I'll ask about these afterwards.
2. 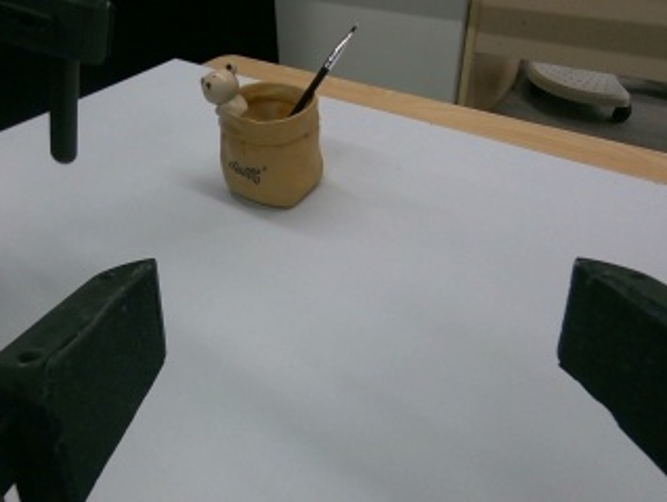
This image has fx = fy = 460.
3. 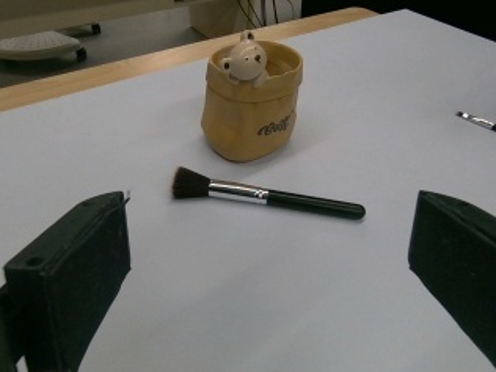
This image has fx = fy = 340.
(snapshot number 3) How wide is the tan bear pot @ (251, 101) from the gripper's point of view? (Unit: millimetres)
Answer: Approximately 75 mm
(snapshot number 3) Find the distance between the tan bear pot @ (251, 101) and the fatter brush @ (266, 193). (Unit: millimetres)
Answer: Approximately 71 mm
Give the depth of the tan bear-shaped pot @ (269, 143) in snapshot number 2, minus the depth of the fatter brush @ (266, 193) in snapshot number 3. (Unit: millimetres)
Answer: 71 mm
